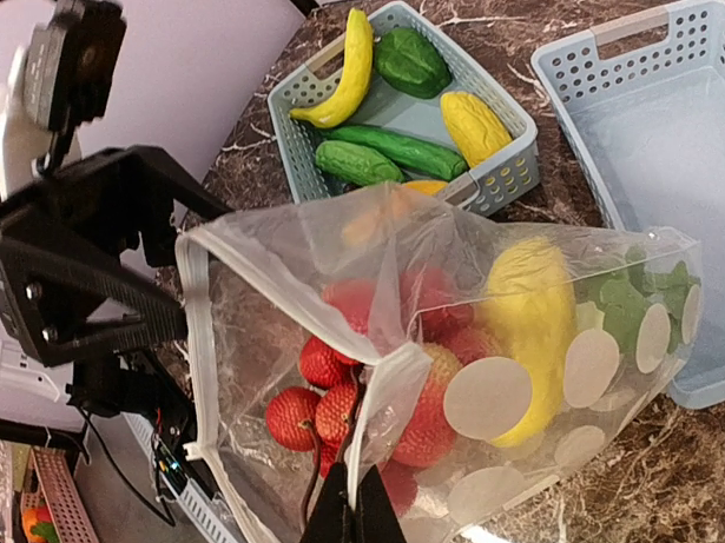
Question: In this picture, how far from the camera is the spot at pixel x=499, y=180 in metres?
Answer: That's 0.298 m.

Question: In this picture, how far from the camera is the spot at pixel x=255, y=108 in metres?
Answer: That's 0.643 m.

Question: In this picture, how far from the camera is the spot at pixel x=360, y=451 in metres?
Answer: That's 0.084 m.

Question: In this picture, how far from the camera is the spot at pixel x=506, y=65 in metres?
Answer: That's 0.400 m.

Question: In this picture, how far from the camera is the spot at pixel x=90, y=416 in metres?
Answer: That's 0.627 m.

Question: In this picture, how far from the camera is the spot at pixel x=297, y=100 in metres?
Answer: That's 0.487 m.

Question: How far apart, point to point, are the spot at pixel x=506, y=65 and the spot at pixel x=503, y=12 in metres?
Answer: It's about 0.107 m.

Question: How far back from the lens is the spot at pixel x=503, y=12 in metres?
Answer: Approximately 0.428 m.

